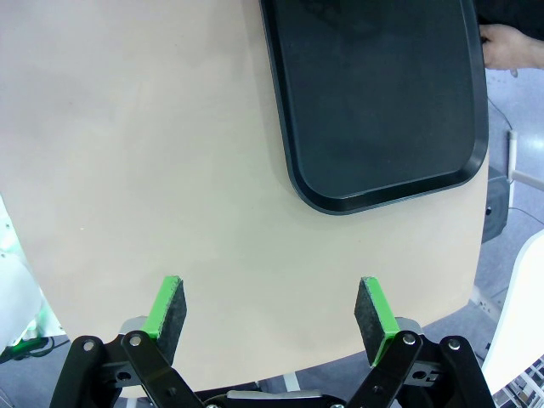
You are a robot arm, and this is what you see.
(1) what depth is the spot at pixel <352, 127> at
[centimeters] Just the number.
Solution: 29.2
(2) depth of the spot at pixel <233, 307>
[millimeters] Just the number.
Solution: 342
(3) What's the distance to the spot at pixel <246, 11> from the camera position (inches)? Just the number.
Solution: 9.4
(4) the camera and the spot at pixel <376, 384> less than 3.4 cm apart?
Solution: no
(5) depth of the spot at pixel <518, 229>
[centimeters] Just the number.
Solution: 156.0
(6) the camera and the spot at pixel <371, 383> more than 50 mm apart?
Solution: yes
